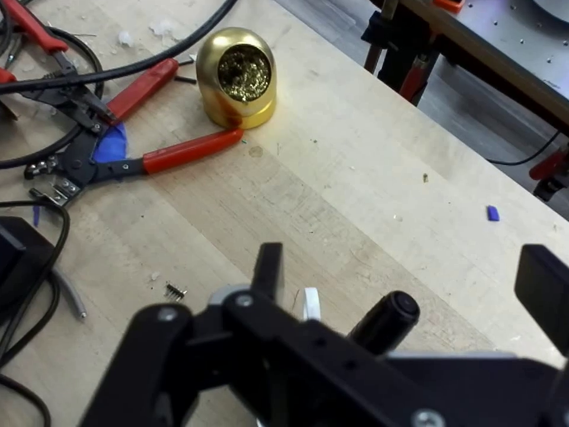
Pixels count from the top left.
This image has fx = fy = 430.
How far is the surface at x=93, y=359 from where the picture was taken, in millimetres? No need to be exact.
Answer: 323 millimeters, roughly.
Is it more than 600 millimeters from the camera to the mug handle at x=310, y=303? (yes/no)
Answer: no
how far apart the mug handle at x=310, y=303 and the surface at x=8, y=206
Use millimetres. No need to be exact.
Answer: roughly 252 millimeters
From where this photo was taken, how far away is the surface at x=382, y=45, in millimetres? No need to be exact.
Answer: 631 millimeters from the camera.
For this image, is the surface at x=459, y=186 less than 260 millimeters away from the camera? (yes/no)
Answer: no
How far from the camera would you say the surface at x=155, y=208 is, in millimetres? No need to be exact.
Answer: Maybe 369 millimeters.
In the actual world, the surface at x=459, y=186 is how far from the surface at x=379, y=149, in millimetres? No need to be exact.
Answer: Best guess: 80 millimeters.
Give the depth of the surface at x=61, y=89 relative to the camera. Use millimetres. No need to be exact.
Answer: The camera is 386 millimeters from the surface at x=61, y=89.
